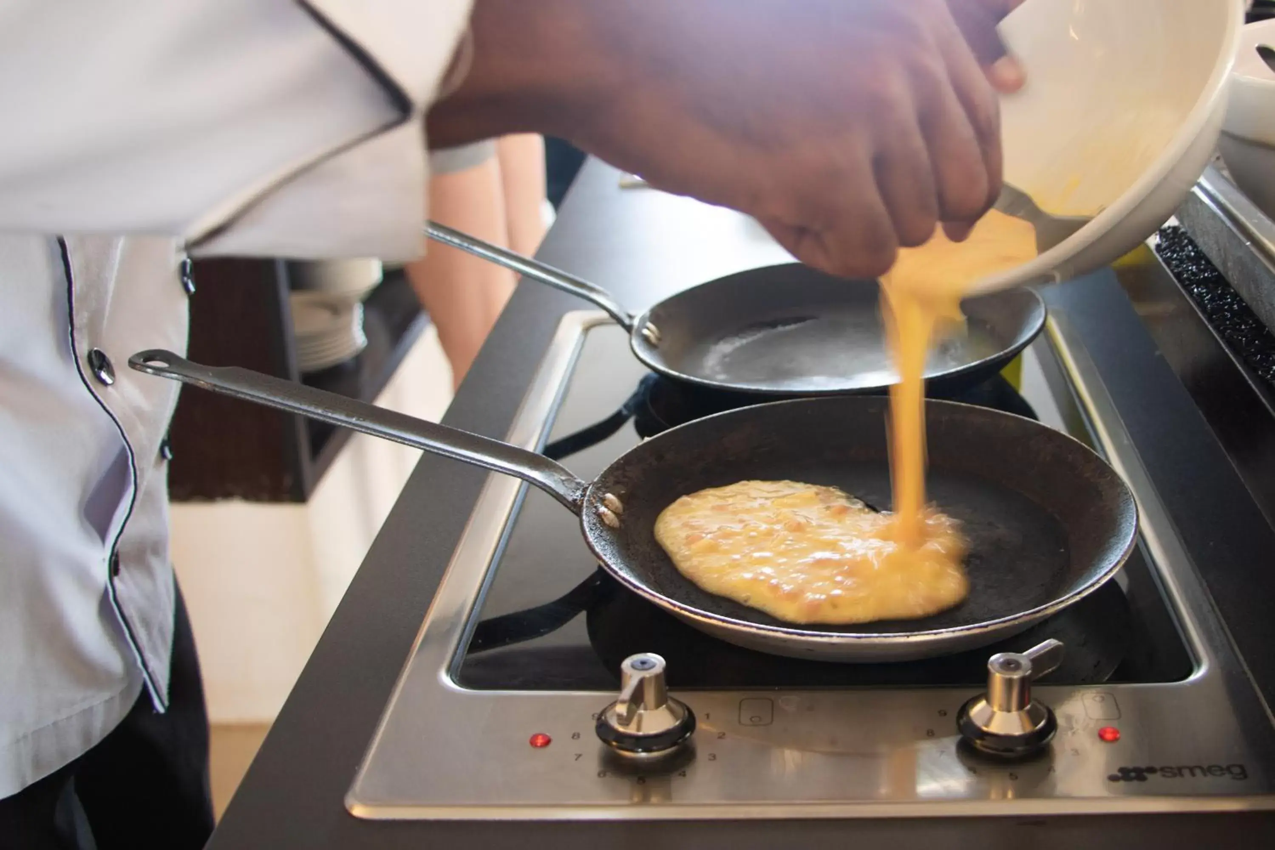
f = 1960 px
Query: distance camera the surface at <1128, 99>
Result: 76.6 centimeters.
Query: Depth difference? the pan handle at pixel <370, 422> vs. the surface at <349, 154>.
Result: 18.0 centimeters.
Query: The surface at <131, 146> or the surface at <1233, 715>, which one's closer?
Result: The surface at <131, 146>.
